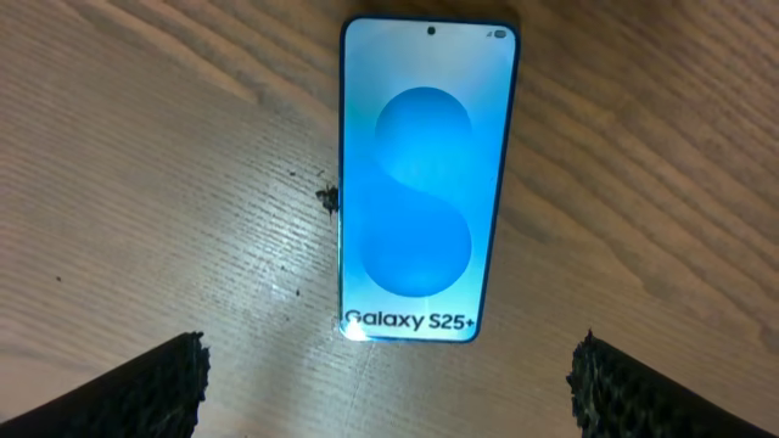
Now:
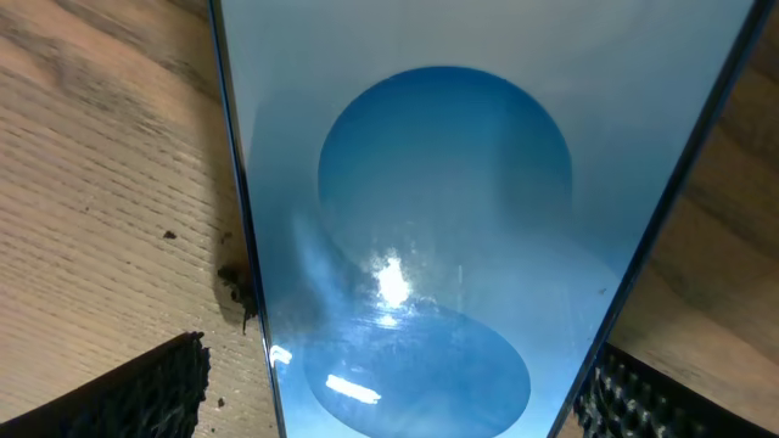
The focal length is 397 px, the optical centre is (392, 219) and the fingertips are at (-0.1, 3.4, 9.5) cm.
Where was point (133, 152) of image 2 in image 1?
[284, 132]
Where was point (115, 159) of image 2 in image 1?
[274, 136]
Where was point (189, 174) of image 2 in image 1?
[308, 142]
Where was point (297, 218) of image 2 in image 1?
[363, 154]
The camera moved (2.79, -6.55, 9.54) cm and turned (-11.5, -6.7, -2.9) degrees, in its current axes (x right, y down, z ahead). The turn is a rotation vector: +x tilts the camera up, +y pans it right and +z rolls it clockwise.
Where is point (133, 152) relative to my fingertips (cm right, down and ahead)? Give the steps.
Match in image 1: (284, 132)
Lens distortion: small
With the camera's turn undone = (284, 132) rotated by (11.5, 6.7, 2.9) degrees = (334, 42)
Disparity in x = 334 - 133 = 201 px
Pixels from centre = 334 - 392 = -58 px
Depth = (focal length × move right - pixels from centre × move ahead) / disparity = (397 × 2.79 - (-58) × 9.54) / 201 = (1107.63 - (-553.32)) / 201 = 1660.95 / 201 = 8.3 cm
Right of the camera = (x - centre x) × depth / focal length = (133 - 392) × 8.3 / 397 = -5.4 cm
Down from the camera = (y - centre y) × depth / focal length = (152 - 219) × 8.3 / 397 = -1.4 cm
From the fingertips = (right, down, depth) - fingertips = (-5.4, -1.4, 8.3) - (-0.1, 3.4, 9.5) = (-5.3, -4.8, -1.2) cm
Would closing now pinch that exact spot? no
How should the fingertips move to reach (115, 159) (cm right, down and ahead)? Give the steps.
Match in image 1: (274, 136)
Lens distortion: small
With the camera's turn undone = (274, 136) rotated by (11.5, 6.7, 2.9) degrees = (324, 46)
Disparity in x = 324 - 115 = 209 px
Pixels from centre = 324 - 392 = -68 px
Depth = (focal length × move right - pixels from centre × move ahead) / disparity = (397 × 2.79 - (-68) × 9.54) / 209 = (1107.63 - (-648.72)) / 209 = 1756.35 / 209 = 8.4 cm
Right of the camera = (x - centre x) × depth / focal length = (115 - 392) × 8.4 / 397 = -5.9 cm
Down from the camera = (y - centre y) × depth / focal length = (159 - 219) × 8.4 / 397 = -1.3 cm
From the fingertips = (right, down, depth) - fingertips = (-5.9, -1.3, 8.4) - (-0.1, 3.4, 9.5) = (-5.8, -4.7, -1.1) cm
Would closing now pinch that exact spot? no
